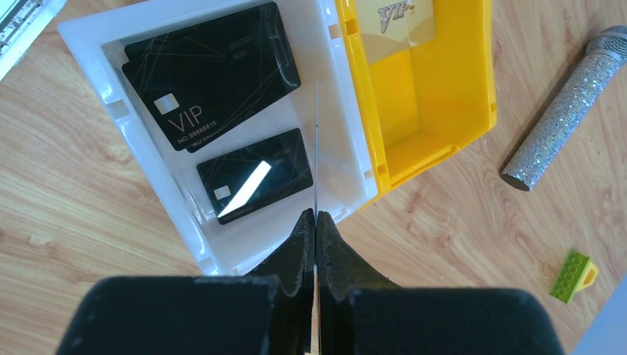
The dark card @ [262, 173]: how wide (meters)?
Looks like 0.050m.
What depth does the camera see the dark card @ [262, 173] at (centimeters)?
It's about 25.3cm away.
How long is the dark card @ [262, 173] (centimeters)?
Roughly 8.3cm at its longest.
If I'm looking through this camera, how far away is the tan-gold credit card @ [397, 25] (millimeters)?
230mm from the camera.
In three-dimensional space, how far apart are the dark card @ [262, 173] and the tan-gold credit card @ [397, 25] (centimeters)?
Estimated: 14.9cm.
